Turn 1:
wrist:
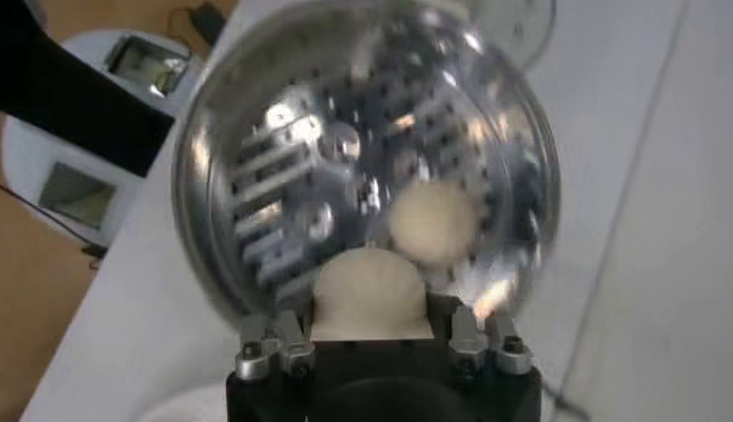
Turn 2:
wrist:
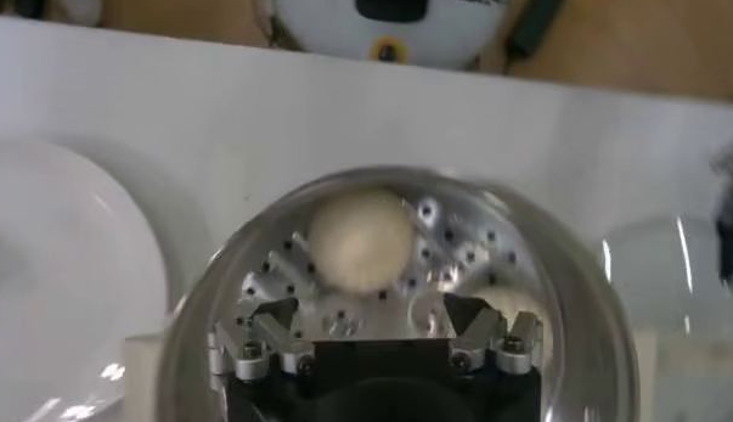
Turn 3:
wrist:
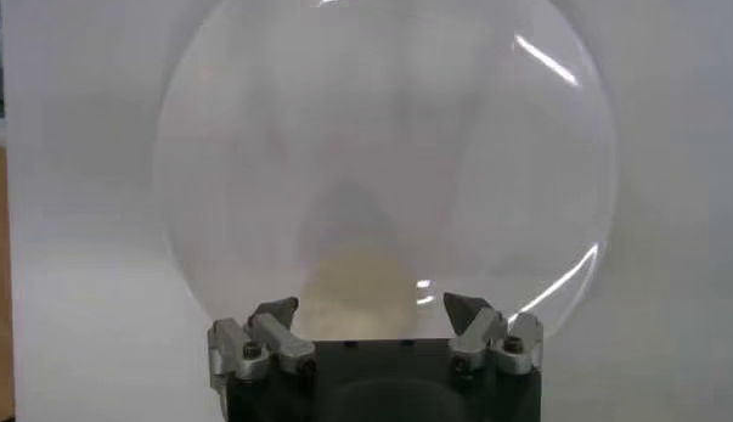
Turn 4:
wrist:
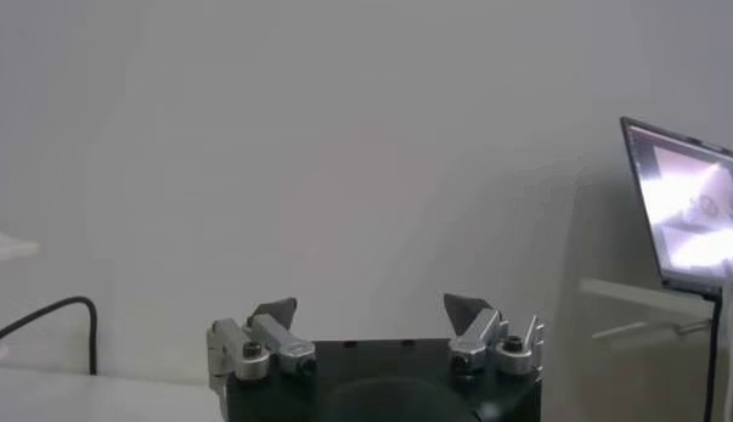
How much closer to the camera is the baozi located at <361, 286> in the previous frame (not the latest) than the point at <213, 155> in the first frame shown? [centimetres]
4.8cm.
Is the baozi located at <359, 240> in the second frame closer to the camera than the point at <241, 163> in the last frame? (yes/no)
Yes.
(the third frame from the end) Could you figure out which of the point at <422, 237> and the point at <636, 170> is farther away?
The point at <636, 170>.
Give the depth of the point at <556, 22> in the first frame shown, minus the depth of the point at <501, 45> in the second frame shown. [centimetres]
-57.7cm.
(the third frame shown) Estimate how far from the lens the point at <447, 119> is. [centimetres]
29.7cm.
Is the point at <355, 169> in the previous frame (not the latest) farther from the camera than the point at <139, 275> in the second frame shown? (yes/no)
No.
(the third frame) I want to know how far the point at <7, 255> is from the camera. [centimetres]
101.6cm.
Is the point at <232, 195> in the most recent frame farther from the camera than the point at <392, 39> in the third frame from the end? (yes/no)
No.
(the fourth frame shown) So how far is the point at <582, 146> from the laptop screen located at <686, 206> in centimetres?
18.0cm.
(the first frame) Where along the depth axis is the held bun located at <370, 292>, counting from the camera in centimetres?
22.7cm.
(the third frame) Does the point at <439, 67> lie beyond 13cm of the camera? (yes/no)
Yes.
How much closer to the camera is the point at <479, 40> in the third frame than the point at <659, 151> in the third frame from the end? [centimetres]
16.8cm.
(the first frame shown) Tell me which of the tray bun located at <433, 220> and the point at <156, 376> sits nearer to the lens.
The tray bun located at <433, 220>.
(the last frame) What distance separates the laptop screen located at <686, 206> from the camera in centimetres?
61.2cm.
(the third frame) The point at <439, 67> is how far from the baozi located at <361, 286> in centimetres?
17.0cm.
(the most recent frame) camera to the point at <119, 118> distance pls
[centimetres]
49.8cm.
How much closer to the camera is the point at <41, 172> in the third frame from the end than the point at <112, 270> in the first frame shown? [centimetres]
7.5cm.
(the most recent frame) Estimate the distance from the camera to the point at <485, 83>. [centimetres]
65.7cm.
